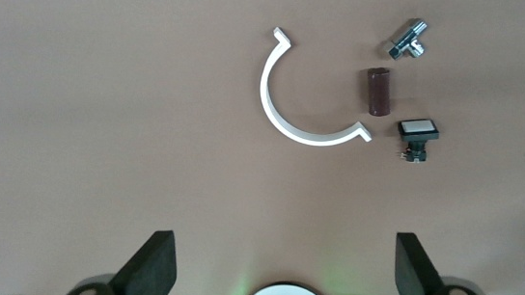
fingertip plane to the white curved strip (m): 0.37
